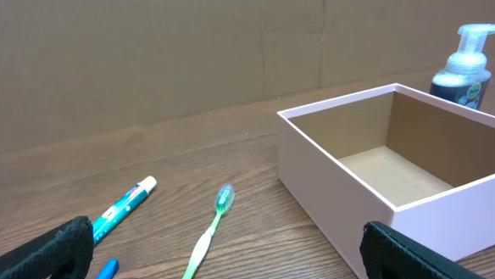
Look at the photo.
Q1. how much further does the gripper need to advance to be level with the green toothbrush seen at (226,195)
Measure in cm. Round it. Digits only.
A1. 20

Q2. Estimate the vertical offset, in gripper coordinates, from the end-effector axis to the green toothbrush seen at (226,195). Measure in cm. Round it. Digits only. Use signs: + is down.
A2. 15

